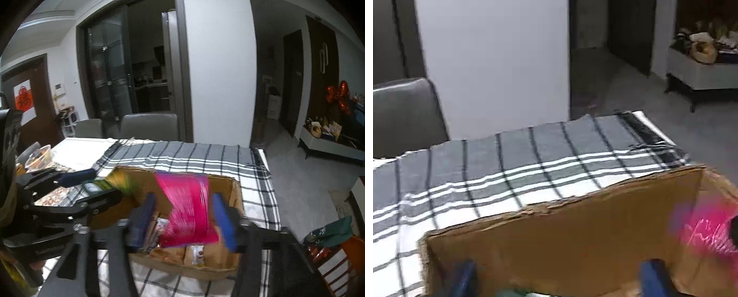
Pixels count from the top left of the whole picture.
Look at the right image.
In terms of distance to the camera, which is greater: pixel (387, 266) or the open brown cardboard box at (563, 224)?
pixel (387, 266)
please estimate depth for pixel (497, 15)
118.9 cm
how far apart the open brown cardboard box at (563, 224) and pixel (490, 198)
24.6 cm
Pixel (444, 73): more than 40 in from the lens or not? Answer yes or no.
yes
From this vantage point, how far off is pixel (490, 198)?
45.6 cm
